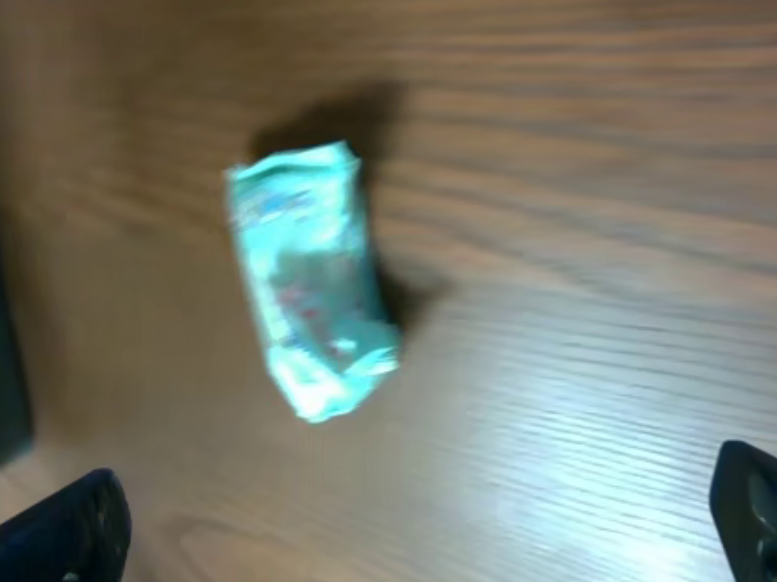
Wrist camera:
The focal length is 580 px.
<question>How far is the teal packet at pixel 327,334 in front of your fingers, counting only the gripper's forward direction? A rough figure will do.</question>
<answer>The gripper's remaining advance to be level with the teal packet at pixel 327,334 is 13 centimeters.</answer>
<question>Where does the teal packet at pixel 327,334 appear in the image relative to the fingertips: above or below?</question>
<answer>In the image, the teal packet at pixel 327,334 is above the fingertips.</answer>
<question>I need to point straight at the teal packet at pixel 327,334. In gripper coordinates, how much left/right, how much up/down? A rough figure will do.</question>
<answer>Aligning the claw with the teal packet at pixel 327,334 in the gripper's own frame takes 3 centimeters left and 4 centimeters down.</answer>
